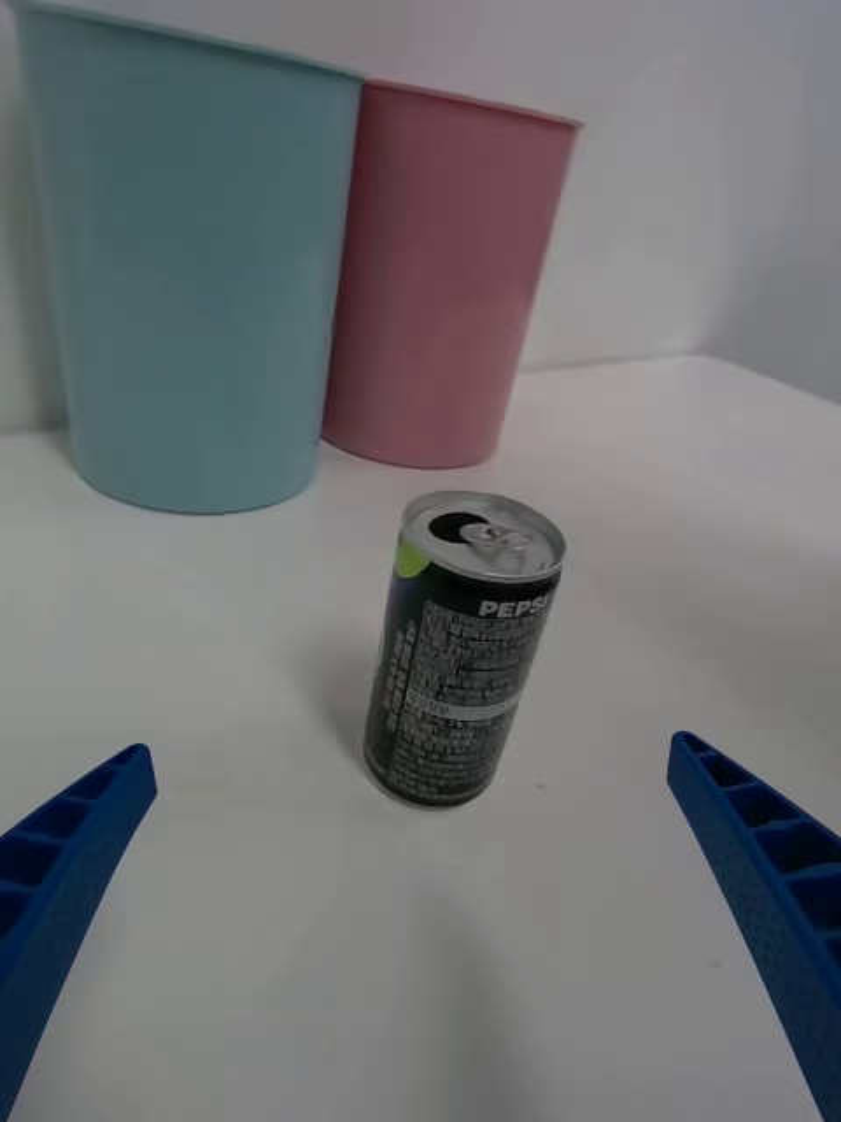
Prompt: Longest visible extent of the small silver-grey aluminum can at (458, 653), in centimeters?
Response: 11.4 cm

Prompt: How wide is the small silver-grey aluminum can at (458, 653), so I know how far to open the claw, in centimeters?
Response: 4.9 cm

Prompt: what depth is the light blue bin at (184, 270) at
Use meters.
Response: 0.322 m

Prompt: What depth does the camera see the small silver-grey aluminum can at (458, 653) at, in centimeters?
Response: 21.0 cm

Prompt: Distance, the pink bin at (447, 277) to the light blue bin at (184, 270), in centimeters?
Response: 16.4 cm

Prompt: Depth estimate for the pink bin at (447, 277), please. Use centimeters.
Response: 41.8 cm

